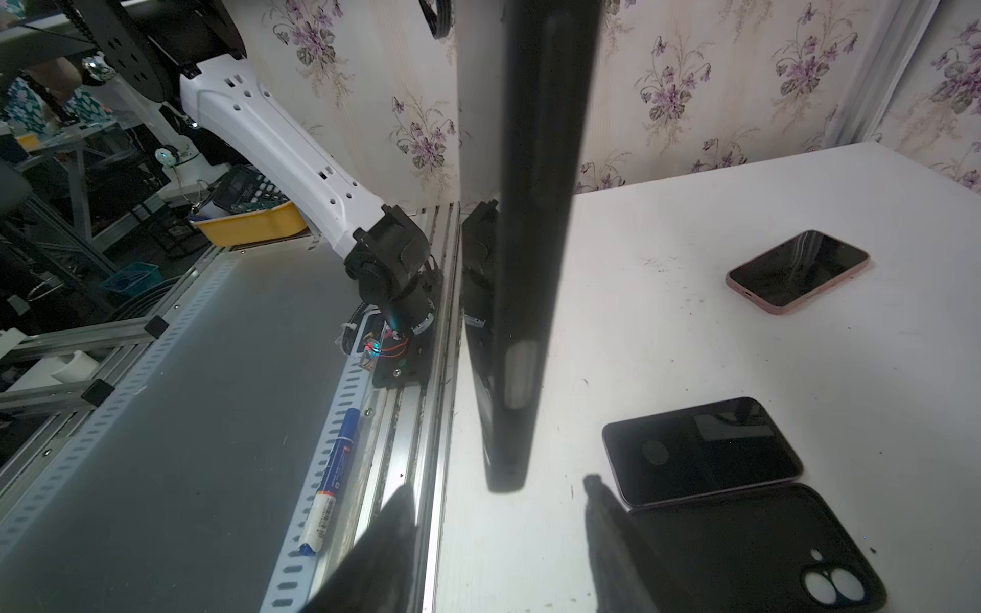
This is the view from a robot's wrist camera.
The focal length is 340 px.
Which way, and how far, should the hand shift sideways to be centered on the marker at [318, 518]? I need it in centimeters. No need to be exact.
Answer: left by 16 cm
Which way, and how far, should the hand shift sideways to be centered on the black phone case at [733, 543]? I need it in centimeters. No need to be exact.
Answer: right by 18 cm
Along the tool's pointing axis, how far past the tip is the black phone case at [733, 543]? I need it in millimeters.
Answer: 94 mm
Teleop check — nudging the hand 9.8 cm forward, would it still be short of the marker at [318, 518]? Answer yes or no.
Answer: yes
